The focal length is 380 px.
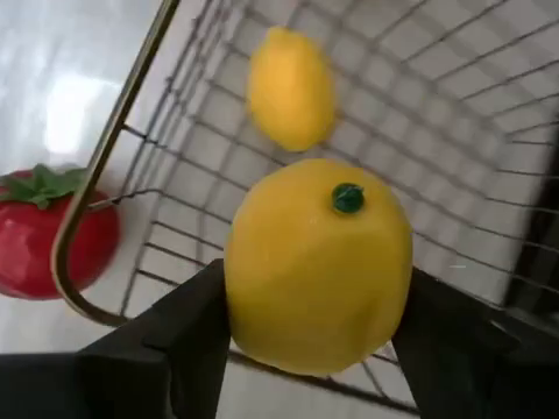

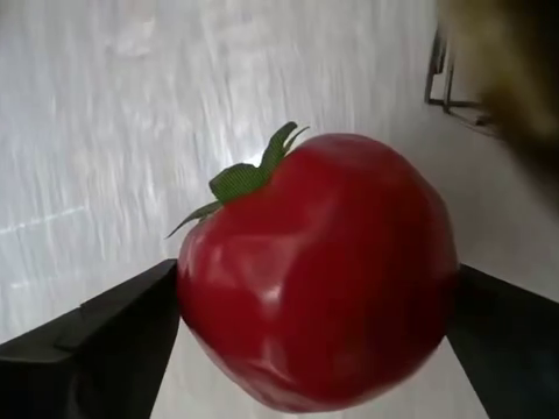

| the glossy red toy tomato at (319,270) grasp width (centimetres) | 6 |
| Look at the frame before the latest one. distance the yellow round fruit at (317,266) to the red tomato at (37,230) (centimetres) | 15 |
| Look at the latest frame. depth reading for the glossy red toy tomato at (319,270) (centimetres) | 7 |
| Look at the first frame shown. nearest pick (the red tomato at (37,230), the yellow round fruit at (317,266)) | yellow round fruit |
